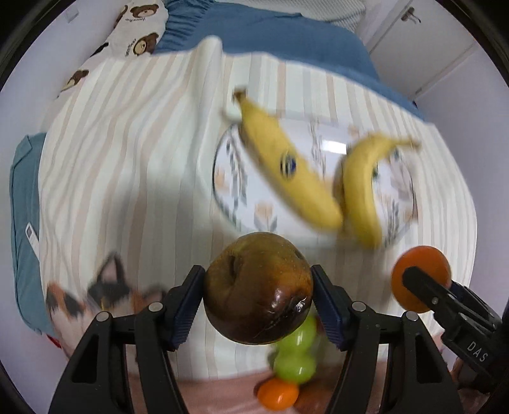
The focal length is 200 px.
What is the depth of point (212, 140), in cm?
23.1
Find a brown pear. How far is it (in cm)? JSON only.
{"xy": [258, 283], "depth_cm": 8.1}
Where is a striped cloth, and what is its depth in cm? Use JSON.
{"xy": [128, 157], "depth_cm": 19.3}
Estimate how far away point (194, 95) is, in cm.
22.5
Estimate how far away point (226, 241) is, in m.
0.215
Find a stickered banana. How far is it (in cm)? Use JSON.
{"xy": [301, 187], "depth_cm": 21.0}
